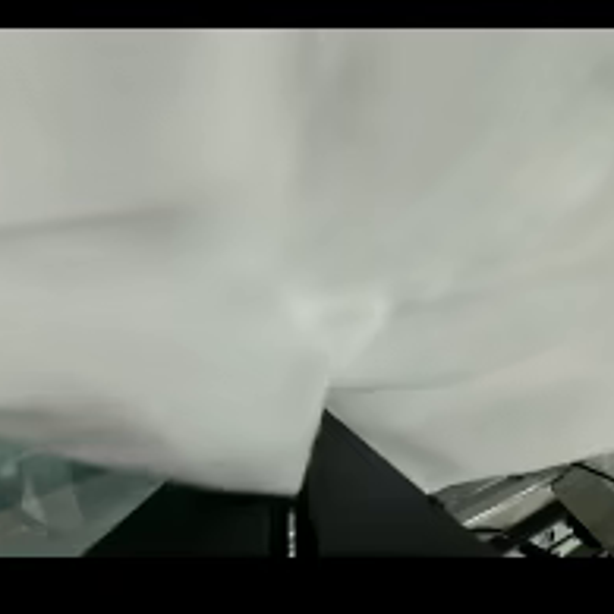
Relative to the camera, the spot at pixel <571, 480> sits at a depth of 40 cm.
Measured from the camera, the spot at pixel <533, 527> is 41 cm away.
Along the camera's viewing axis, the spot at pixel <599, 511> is 39 cm out.
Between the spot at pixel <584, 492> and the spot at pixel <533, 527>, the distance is 4 cm.
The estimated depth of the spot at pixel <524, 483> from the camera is 40 cm.
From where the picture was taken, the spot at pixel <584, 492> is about 39 cm away.
